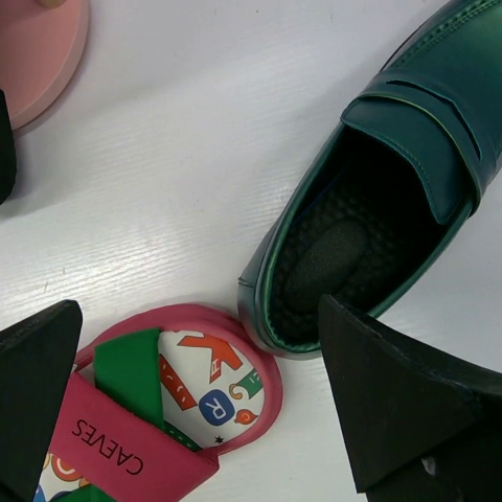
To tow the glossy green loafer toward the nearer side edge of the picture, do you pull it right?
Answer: yes
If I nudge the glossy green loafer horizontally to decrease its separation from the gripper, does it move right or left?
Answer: left
